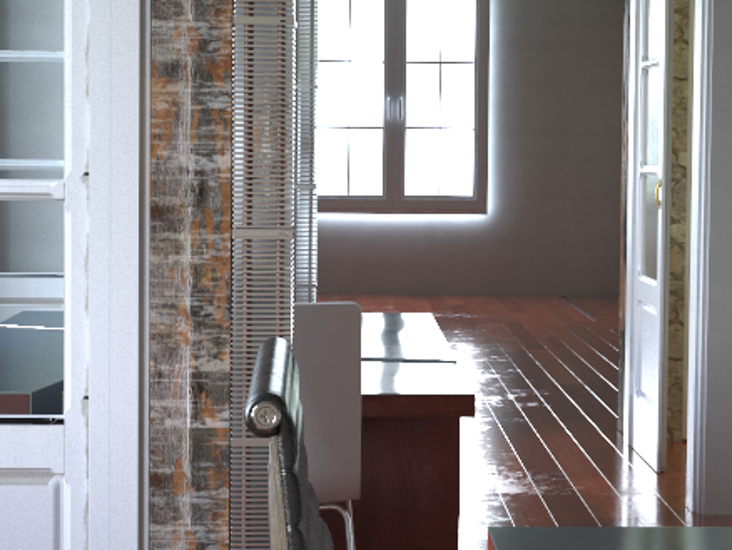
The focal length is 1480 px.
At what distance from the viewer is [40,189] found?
2814 millimetres

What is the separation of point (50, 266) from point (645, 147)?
366 cm

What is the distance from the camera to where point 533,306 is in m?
11.7

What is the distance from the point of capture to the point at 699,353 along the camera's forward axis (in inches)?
200

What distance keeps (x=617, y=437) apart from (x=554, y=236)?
6205 mm

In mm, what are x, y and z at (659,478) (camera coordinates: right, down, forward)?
(1116, 773, 5648)

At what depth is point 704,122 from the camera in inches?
197

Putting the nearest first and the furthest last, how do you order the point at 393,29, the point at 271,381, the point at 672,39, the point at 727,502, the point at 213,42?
the point at 271,381 < the point at 213,42 < the point at 727,502 < the point at 672,39 < the point at 393,29

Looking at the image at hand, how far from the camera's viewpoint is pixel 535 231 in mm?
12545

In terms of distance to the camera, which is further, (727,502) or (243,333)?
(727,502)

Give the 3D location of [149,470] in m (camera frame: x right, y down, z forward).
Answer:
(-0.41, 0.37, 2.87)

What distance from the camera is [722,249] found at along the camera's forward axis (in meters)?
5.02

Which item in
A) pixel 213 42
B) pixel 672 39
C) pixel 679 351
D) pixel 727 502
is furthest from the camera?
pixel 679 351

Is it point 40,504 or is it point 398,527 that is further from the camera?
point 398,527

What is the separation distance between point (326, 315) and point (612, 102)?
9.66 metres

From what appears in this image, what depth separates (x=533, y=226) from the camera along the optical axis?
41.1ft

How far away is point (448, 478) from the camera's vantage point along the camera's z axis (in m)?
4.03

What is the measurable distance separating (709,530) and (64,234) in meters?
1.39

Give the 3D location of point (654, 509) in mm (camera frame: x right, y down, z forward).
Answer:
(1005, 813, 5181)

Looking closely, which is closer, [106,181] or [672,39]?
[106,181]

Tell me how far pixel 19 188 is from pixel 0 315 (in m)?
0.25

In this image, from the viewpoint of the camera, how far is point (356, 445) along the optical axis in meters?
3.28

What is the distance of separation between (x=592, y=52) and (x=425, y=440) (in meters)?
8.88
